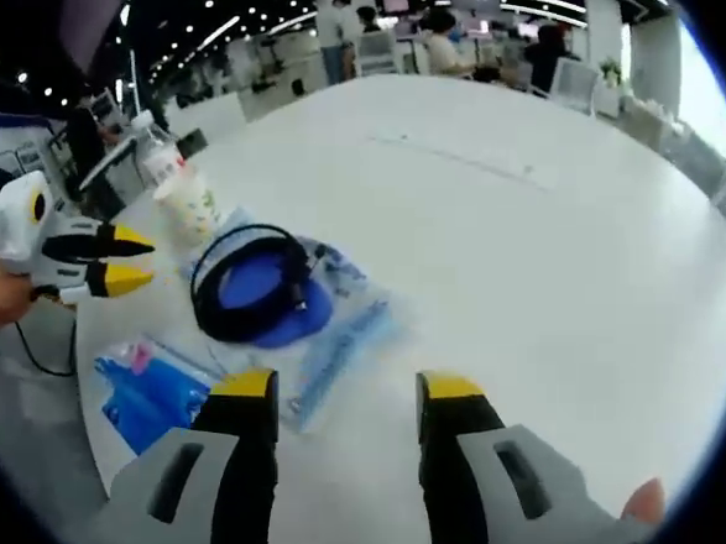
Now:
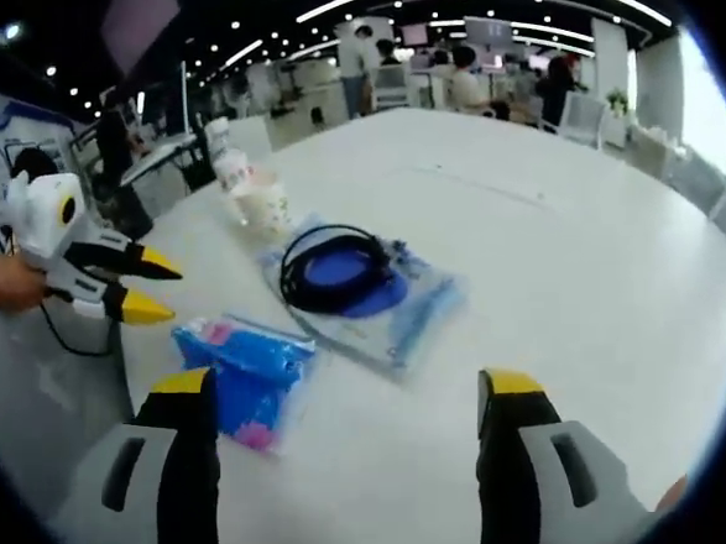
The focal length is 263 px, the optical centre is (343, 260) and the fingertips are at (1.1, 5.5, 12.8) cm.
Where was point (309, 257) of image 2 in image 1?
[227, 266]
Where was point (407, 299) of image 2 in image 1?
[329, 325]
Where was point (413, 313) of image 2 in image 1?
[332, 347]
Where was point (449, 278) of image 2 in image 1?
[384, 300]
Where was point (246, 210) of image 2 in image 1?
[168, 213]
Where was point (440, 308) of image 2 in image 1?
[364, 345]
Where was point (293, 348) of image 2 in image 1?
[197, 385]
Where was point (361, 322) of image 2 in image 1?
[271, 355]
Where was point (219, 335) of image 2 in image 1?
[141, 361]
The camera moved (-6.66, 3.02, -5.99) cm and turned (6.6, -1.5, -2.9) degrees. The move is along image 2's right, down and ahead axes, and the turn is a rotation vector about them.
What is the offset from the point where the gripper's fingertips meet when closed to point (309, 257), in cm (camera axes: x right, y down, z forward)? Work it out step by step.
Match in image 1: (227, 266)
Lens distortion: too large to triangulate
Depth ≈ 28.7 cm
Right of the camera = (x − centre x) × depth ÷ focal length = (309 − 343) × 28.7 ÷ 263 = -3.7 cm
Down from the camera = (y − centre y) × depth ÷ focal length = (257 − 260) × 28.7 ÷ 263 = -0.3 cm
From the fingertips = (right, down, depth) − fingertips = (-3.7, -0.3, 28.7) − (1.1, 5.5, 12.8) = (-4.8, -5.8, 15.9) cm
If I closed now, would that point be between the fingertips? no
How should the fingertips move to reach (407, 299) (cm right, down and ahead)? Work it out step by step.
Match in image 1: (329, 325)
Lens distortion: small
Corrected for the turn = (329, 325) rotated by (-6.6, 1.5, 2.9) degrees = (331, 357)
Shift in x = 331 − 407 = -76 px
Pixels from centre = 331 − 343 = -12 px
Depth = (focal length × move right − pixels from centre × move ahead) ÷ shift = (263 × (-6.66) − (-12) × (-5.99)) ÷ (-76) = (-1751.58 − 71.88) ÷ (-76) = -1823.46 ÷ (-76) = 24.0 cm
Right of the camera ≈ 6.0 cm
Down from the camera ≈ 3.7 cm
From the fingertips = (right, down, depth) − fingertips = (6.0, 3.7, 24.0) − (1.1, 5.5, 12.8) = (4.9, -1.8, 11.2) cm
If I closed now, would that point be between the fingertips? no
